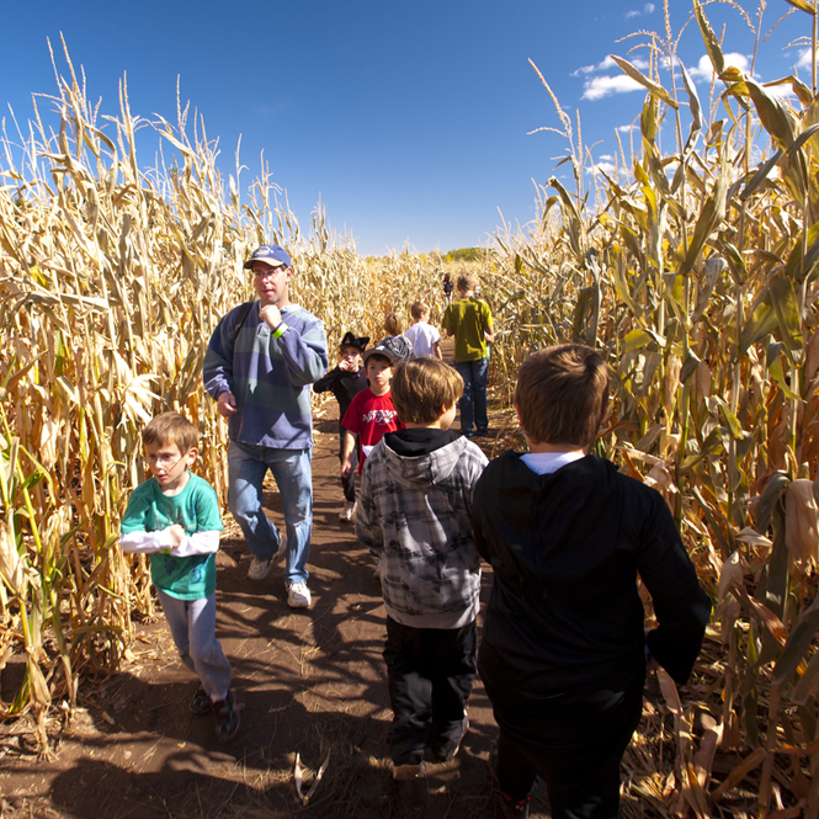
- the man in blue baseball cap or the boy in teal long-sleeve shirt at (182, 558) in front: The boy in teal long-sleeve shirt
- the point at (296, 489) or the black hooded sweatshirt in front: The black hooded sweatshirt
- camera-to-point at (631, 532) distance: 1.49 meters
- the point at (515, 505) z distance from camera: 1.58 meters
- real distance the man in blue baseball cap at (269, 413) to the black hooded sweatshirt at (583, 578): 1.70 meters
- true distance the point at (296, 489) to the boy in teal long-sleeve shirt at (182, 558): 0.86 meters
